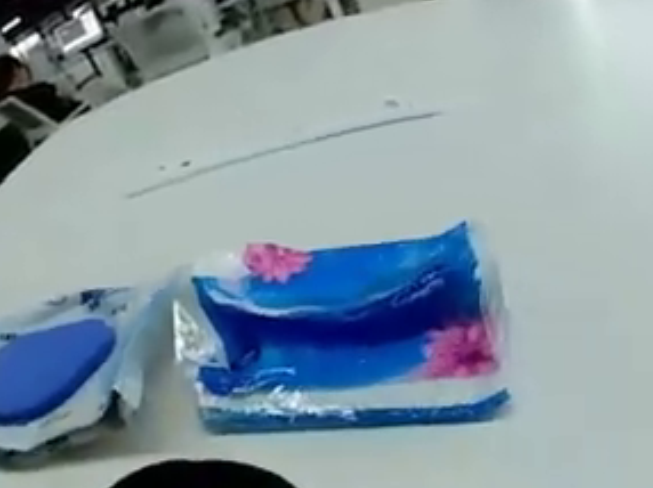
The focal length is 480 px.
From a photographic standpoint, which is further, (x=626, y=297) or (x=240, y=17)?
(x=240, y=17)

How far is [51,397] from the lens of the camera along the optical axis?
0.696 feet

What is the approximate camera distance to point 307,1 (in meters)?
2.47

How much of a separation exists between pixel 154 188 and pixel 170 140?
13.2 cm

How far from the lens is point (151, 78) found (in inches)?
100.65

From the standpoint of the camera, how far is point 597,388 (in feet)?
0.51

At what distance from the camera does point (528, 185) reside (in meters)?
0.27

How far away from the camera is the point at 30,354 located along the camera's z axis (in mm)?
250

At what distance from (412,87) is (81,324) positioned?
14.07 inches

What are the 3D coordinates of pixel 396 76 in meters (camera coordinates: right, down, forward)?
(0.079, -0.178, 0.487)

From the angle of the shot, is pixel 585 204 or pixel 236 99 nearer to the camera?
pixel 585 204

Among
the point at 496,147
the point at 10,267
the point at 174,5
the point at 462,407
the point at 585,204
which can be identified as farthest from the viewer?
the point at 174,5

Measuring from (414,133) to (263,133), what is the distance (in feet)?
0.51

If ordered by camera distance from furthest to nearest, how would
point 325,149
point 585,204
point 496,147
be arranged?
point 325,149, point 496,147, point 585,204

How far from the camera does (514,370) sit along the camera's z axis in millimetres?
173

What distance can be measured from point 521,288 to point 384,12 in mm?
772

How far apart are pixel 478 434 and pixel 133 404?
0.14 m

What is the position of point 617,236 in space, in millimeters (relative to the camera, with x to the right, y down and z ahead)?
(151, -13, 217)

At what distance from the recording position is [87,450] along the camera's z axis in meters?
0.19

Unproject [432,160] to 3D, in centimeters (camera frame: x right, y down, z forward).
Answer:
(7.3, -5.7, 31.9)

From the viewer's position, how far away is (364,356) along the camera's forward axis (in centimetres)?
19.0

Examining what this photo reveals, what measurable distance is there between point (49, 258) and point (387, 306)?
1.101 feet

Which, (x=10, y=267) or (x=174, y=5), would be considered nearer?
(x=10, y=267)
